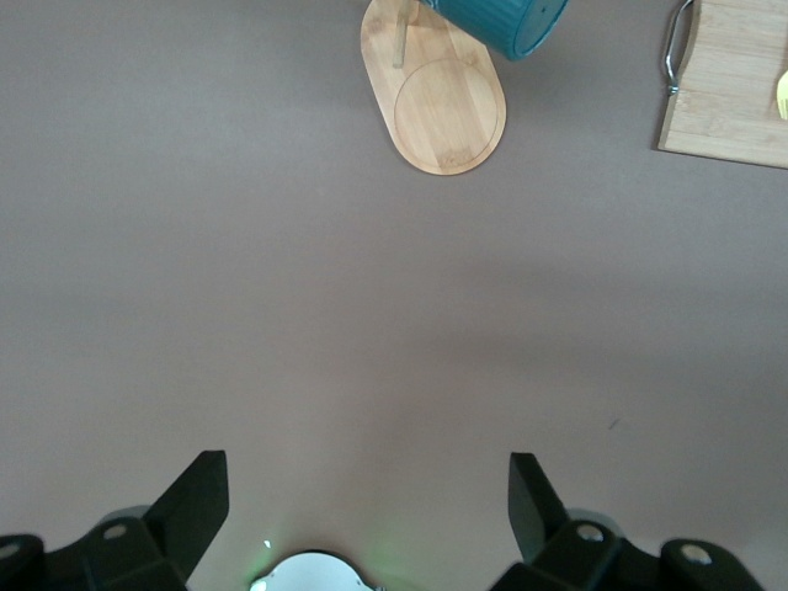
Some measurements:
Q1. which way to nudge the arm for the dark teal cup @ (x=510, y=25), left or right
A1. Right for the dark teal cup @ (x=510, y=25).

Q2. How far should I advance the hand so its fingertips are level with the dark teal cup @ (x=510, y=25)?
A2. 17.2 centimetres forward.

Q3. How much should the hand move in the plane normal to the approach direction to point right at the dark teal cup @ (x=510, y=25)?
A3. The gripper should go 8.5 centimetres right and 23.1 centimetres up.

